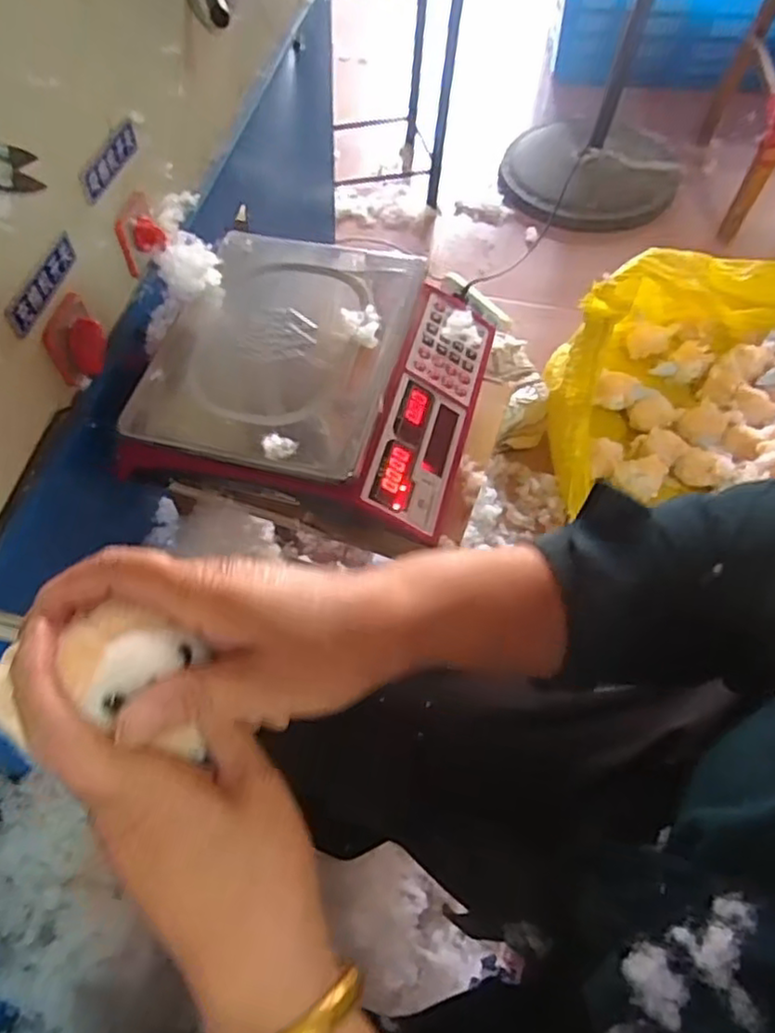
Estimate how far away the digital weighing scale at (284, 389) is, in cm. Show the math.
Opposite edges: (157, 343), (472, 420)
Physical size ≈ 33.0 cm
Apparent size = √((472 − 157)² + (420 − 343)²) = 324 px
Focal length ≈ 660 px
Distance = focal length × physical size / apparent size = 660 × 33.0 / 324 = 67.2 cm
